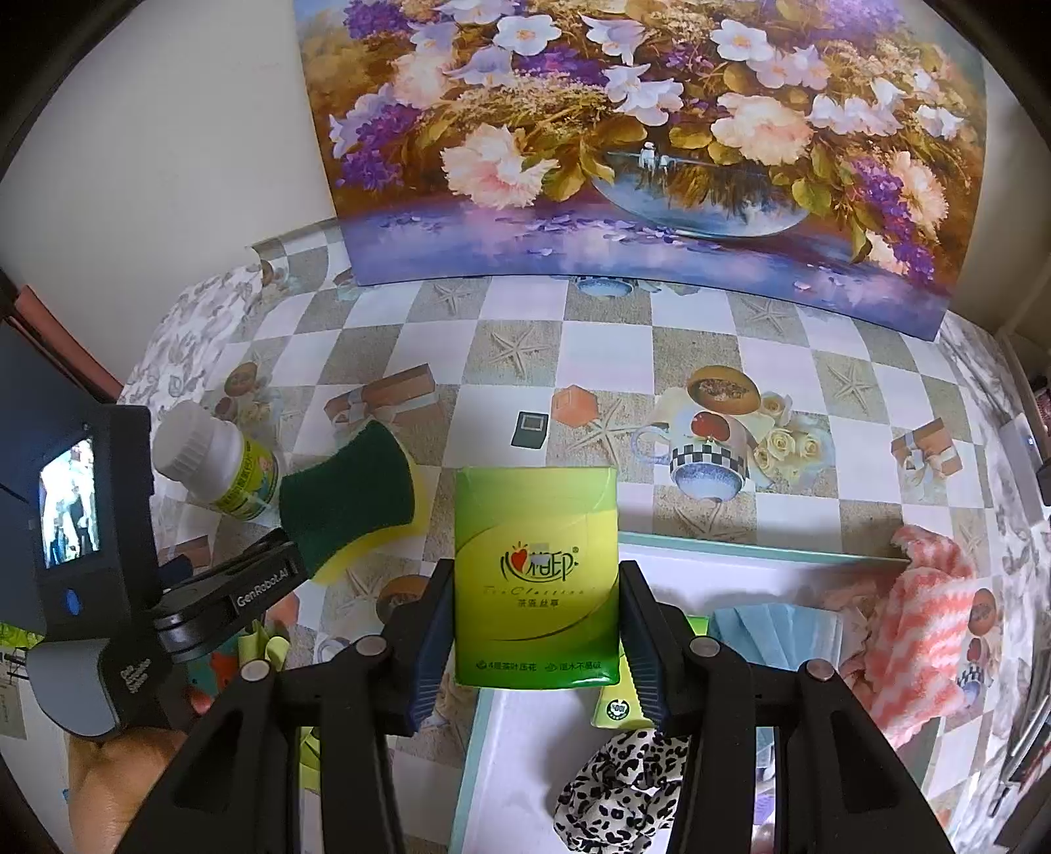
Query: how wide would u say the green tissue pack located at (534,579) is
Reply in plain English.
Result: roughly 4.4 centimetres
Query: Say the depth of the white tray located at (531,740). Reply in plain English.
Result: I'd say 18.3 centimetres.
